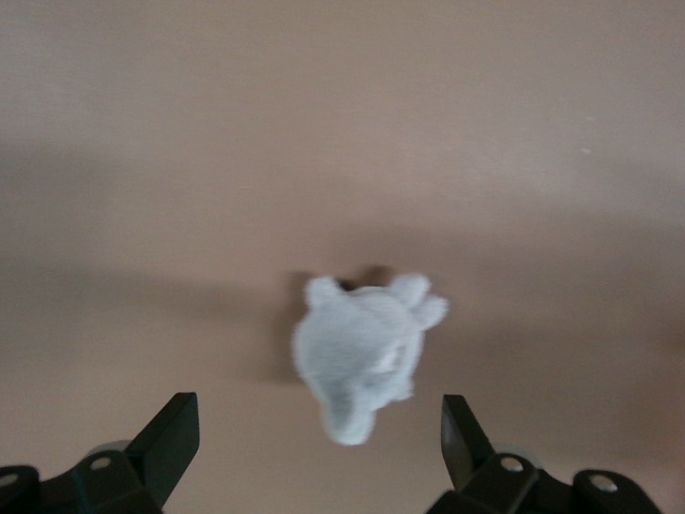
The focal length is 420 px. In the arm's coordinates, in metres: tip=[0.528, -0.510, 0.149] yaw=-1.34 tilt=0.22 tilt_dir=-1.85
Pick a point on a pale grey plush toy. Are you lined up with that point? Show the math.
Pale grey plush toy: pixel (358, 343)
Going straight down, the gripper lands at: (293, 307)
Error right in the picture ≈ 0.037 m
Error up in the picture ≈ -0.010 m
Picture right, in the arm's axes = (cos(yaw), sin(yaw)) = (cos(-1.34), sin(-1.34)) = (0.229, -0.973)
Picture up, in the arm's axes = (-sin(yaw), cos(yaw)) = (0.973, 0.229)
Move = error right × picture right + error up × picture up = 0.037 × (0.229, -0.973) + (-0.010) × (0.973, 0.229) = (-0.001, -0.038) m
Target = tip + move = (0.528, -0.510) + (-0.001, -0.038) = (0.527, -0.548) m
Distance to move = √((-0.001)² + (-0.038)²) = 0.038 m
Lined up (within 0.02 m)? 0.038 ≥ 0.02, so no
